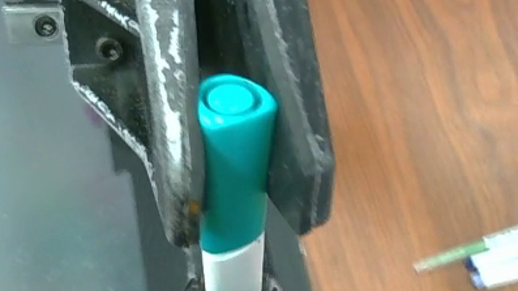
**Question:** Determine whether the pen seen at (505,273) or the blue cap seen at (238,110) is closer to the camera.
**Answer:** The blue cap

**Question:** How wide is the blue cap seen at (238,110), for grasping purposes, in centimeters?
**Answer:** 1.1 centimeters

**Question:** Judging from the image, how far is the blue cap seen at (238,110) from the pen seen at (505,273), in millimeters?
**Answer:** 343 millimeters

